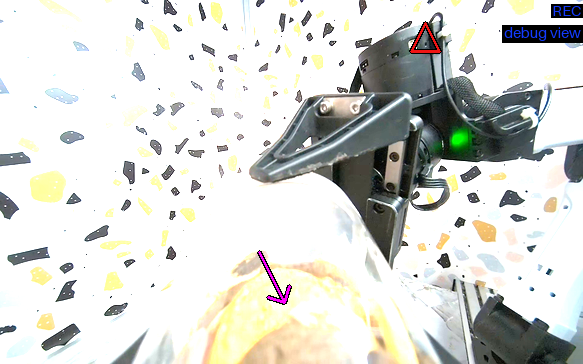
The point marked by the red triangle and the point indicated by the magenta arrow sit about 19.9 centimeters from each other.
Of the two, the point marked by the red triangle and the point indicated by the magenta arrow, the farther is the point marked by the red triangle.
